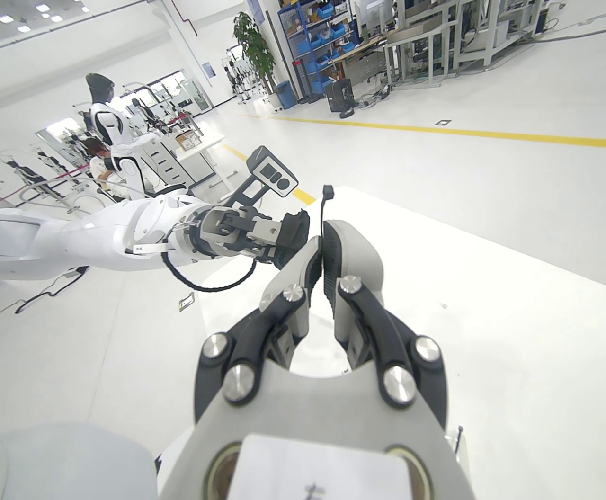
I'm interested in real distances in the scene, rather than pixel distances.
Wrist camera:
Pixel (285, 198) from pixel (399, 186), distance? 1.11m
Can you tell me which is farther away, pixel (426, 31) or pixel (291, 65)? pixel (291, 65)
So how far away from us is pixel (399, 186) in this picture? 1.74m
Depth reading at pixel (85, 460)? 0.26m
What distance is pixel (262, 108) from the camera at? 5.28m
